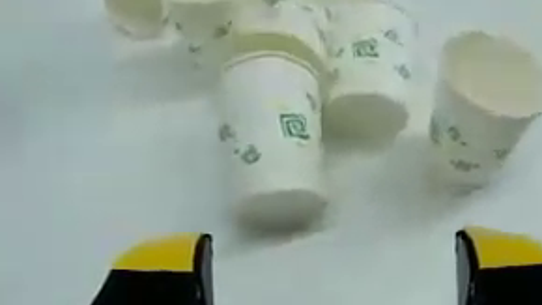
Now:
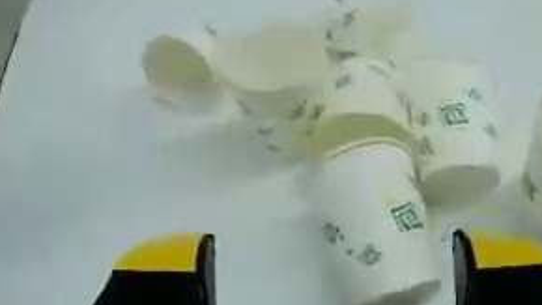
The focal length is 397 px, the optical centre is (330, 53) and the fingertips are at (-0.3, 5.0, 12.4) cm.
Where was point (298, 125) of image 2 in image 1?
[223, 45]
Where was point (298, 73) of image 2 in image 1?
out of view
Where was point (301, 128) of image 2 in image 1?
[225, 48]
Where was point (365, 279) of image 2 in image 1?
[244, 177]
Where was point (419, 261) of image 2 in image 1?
[300, 169]
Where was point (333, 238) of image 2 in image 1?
[224, 138]
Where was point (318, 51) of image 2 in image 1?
out of view
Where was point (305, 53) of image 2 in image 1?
out of view
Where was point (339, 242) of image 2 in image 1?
[229, 142]
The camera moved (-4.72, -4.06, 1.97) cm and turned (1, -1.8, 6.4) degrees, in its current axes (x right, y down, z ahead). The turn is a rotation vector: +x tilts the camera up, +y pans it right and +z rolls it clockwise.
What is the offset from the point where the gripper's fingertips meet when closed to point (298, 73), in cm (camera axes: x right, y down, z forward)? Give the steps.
Same point in image 1: out of view, so can't triangulate
Depth ≈ 25.4 cm
Right of the camera = (x − centre x) × depth / focal length = (298 − 330) × 25.4 / 397 = -2.0 cm
Down from the camera = (y − centre y) × depth / focal length = (73 − 53) × 25.4 / 397 = 1.3 cm
From the fingertips = (right, down, depth) − fingertips = (-2.0, 1.3, 25.4) − (-0.3, 5.0, 12.4) = (-1.7, -3.7, 13.0) cm
Between the fingers? no
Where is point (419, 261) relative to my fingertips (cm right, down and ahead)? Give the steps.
Same point in image 1: (300, 169)
Lens distortion: too large to triangulate
Depth ≈ 17.7 cm
Right of the camera ≈ 4.5 cm
Down from the camera ≈ 10.4 cm
From the fingertips = (right, down, depth) − fingertips = (4.5, 10.4, 17.7) − (-0.3, 5.0, 12.4) = (4.8, 5.4, 5.3) cm
Between the fingers? no
